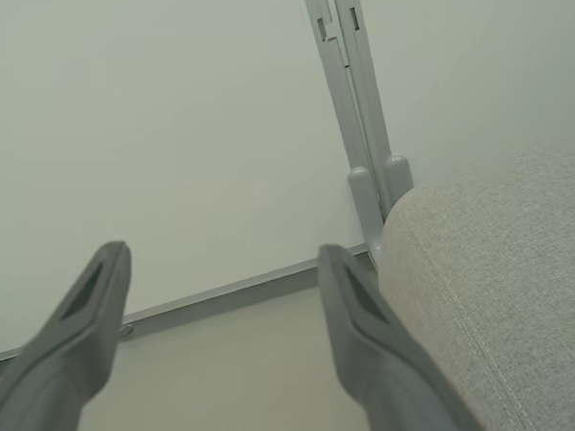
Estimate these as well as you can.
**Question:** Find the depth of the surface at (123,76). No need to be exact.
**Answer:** 76 centimeters.

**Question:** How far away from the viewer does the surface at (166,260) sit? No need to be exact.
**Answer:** 92 centimeters.

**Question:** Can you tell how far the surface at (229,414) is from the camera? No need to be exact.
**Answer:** 77 centimeters.

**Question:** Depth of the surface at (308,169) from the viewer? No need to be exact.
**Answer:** 87 centimeters.

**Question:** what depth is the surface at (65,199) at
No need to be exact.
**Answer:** 84 centimeters.

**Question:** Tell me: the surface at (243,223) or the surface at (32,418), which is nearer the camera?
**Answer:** The surface at (32,418).

